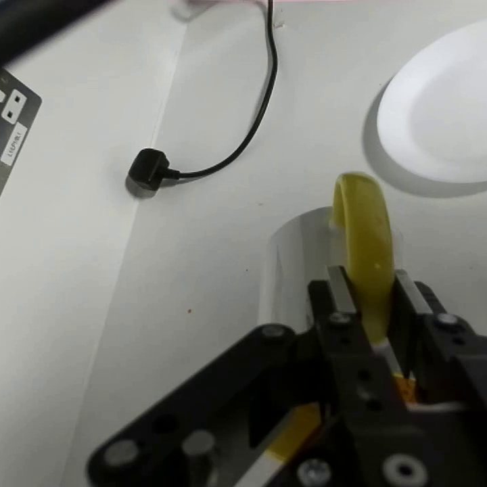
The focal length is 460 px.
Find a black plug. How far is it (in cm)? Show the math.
Position in the image: (148, 171)
Opposite edges: (136, 183), (167, 158)
Apparent size = √((167 − 136)² + (183 − 158)²) = 40 px
Real size ≈ 5.0 cm
Distance = focal length × real size ÷ apparent size = 460 × 5.0 ÷ 40 = 57.5 cm
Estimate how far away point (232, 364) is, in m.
0.109
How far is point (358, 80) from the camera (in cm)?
53.2
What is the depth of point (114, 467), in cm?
8.0
